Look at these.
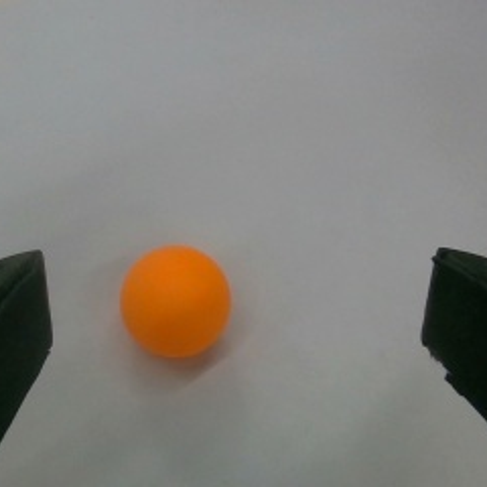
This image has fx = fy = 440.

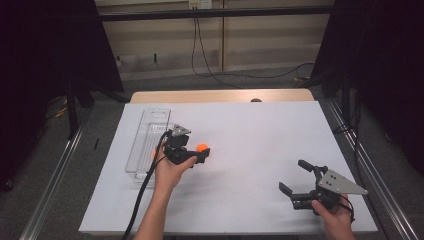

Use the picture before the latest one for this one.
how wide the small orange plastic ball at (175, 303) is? 3.8 cm
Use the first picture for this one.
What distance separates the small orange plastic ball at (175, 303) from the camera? 14.6 cm
